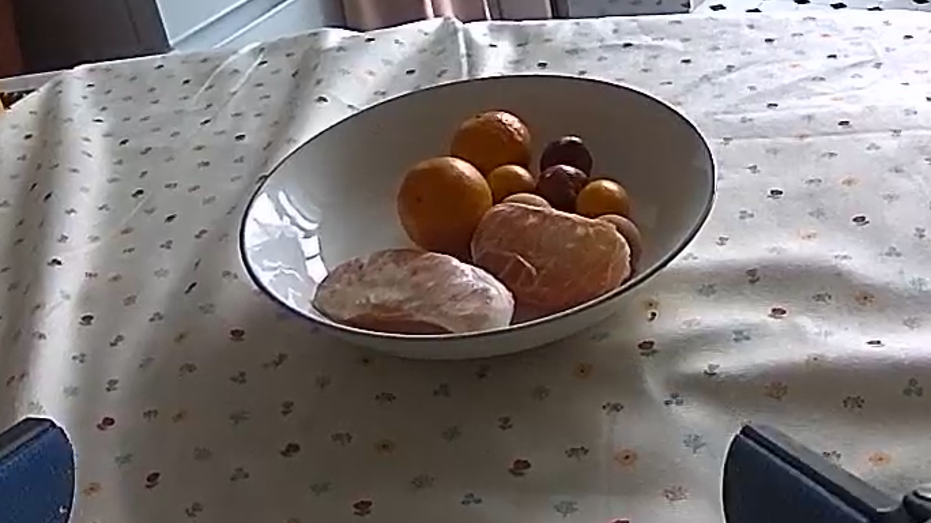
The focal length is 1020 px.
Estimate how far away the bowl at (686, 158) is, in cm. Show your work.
True size ~ 20.3 cm
Opposite edges: (239, 246), (714, 189)
Size in the image = sqrt((714 - 239)**2 + (246 - 189)**2) = 478 px
Distance = focal length * true size / size in the image = 1020 * 20.3 / 478 = 43.3 cm
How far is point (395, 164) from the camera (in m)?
0.506
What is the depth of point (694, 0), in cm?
237.7
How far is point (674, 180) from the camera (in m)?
0.431
